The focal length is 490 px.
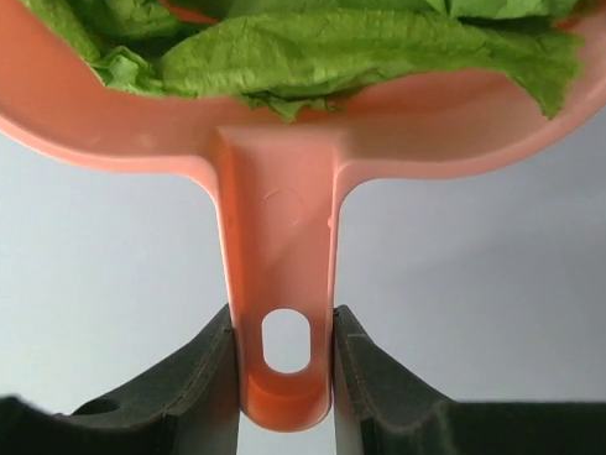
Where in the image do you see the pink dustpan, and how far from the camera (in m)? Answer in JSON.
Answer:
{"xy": [283, 183], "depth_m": 0.106}

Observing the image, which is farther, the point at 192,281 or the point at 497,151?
the point at 192,281

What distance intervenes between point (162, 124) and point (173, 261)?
0.442 feet

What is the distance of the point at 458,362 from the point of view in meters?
0.232

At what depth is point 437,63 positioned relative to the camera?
0.285ft

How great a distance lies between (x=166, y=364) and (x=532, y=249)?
0.695ft

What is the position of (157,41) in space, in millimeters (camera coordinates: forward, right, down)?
(100, -29, -37)

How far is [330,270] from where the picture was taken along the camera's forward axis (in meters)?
0.113

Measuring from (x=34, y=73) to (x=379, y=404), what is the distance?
0.094 m

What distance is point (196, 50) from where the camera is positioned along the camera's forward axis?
89 millimetres

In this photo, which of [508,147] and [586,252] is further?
[586,252]

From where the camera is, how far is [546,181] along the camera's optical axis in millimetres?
255

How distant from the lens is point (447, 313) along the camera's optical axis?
0.236 meters

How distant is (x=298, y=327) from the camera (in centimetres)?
23.1

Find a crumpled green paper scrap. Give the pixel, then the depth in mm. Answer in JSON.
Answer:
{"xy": [320, 34], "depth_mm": 87}

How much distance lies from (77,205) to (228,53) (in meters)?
0.177

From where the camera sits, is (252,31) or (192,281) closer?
(252,31)

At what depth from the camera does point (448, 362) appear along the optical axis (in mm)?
231

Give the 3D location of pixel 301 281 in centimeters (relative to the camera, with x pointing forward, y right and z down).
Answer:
(11.6, 0.0, 1.3)
